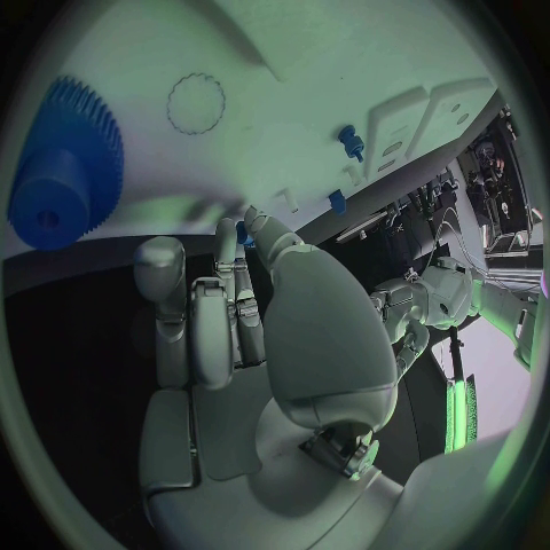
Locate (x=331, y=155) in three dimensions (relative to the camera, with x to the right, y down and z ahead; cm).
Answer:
(5.3, -8.3, 11.3)

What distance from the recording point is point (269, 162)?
9.7 centimetres

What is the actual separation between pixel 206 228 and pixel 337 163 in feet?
0.452

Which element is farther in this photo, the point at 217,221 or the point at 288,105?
the point at 217,221

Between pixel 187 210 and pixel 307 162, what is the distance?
0.100m

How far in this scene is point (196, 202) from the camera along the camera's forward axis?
0.099m

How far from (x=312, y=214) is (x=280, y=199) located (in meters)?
0.114

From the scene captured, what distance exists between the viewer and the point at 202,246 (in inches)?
6.85

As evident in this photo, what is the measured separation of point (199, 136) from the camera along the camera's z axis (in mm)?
57

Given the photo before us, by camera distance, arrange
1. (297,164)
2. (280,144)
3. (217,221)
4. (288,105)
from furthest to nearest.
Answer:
(217,221), (297,164), (280,144), (288,105)

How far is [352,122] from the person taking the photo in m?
0.081

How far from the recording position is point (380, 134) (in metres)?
0.087

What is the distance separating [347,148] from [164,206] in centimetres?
13.2

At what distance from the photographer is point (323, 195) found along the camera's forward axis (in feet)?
0.626

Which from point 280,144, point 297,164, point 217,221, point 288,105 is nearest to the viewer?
point 288,105

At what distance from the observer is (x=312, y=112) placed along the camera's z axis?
68mm

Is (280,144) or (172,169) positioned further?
(280,144)

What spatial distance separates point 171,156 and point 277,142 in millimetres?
61

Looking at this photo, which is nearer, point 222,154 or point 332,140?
point 222,154

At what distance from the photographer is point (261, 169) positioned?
0.100 metres

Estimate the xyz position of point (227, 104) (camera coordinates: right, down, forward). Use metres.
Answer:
(-0.018, -0.058, 0.049)

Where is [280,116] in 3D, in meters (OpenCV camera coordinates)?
(0.005, -0.067, 0.065)

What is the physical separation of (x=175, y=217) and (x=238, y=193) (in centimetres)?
5.1
